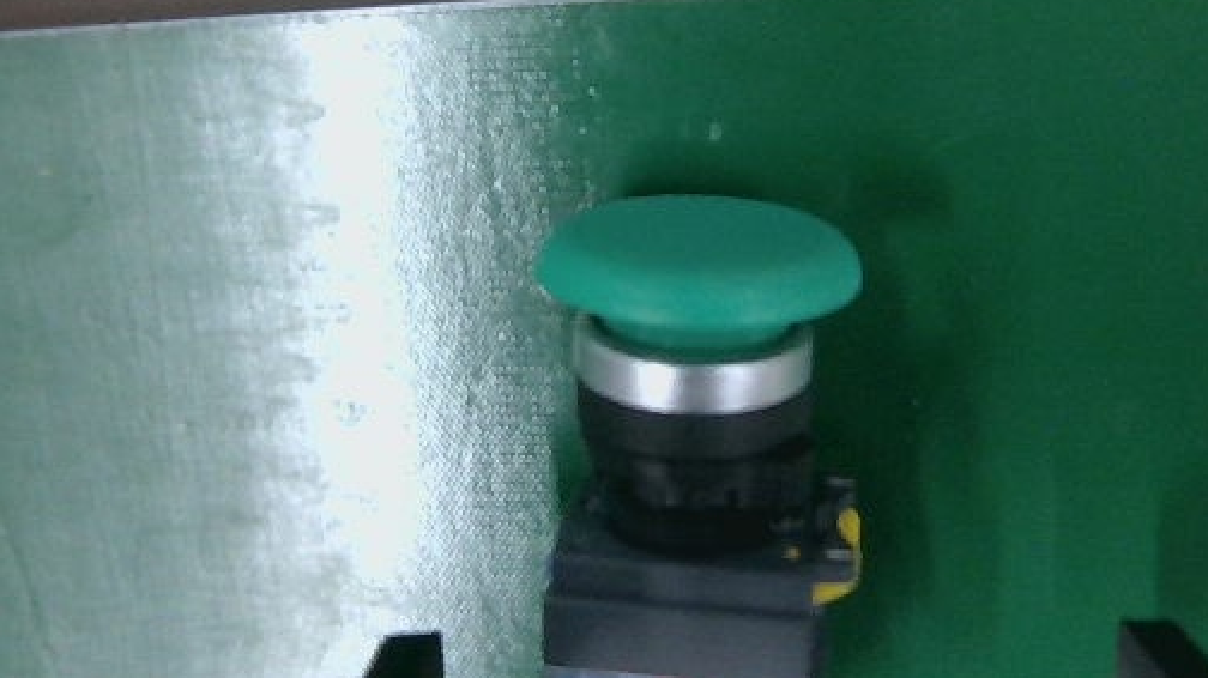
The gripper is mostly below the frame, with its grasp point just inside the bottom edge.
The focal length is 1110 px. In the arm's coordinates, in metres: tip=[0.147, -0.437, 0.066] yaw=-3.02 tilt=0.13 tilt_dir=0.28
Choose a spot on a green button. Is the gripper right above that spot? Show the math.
Green button: pixel (681, 274)
Where the gripper would land: (772, 652)
Offset right in the picture ≈ -0.008 m
Offset up in the picture ≈ 0.058 m
Picture right, in the arm's axes = (cos(yaw), sin(yaw)) = (cos(-3.02), sin(-3.02)) = (-0.993, -0.121)
Picture up, in the arm's axes = (-sin(yaw), cos(yaw)) = (0.121, -0.993)
Move = offset right · picture right + offset up · picture up = -0.008 · (-0.993, -0.121) + 0.058 · (0.121, -0.993) = (0.015, -0.057) m
Goal = tip + move = (0.147, -0.437) + (0.015, -0.057) = (0.162, -0.494) m
Length of the move = √(0.015² + (-0.057)²) = 0.059 m
Lined up (within 0.02 m)? 0.059 ≥ 0.02, so no
